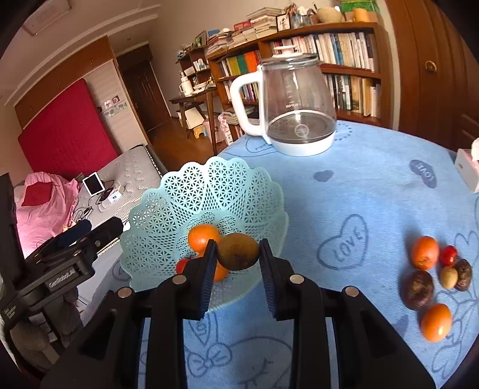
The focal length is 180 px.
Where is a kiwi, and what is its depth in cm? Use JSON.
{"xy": [238, 251], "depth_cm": 11.1}
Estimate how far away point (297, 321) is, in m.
0.054
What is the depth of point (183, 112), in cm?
270.2
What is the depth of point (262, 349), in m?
0.130
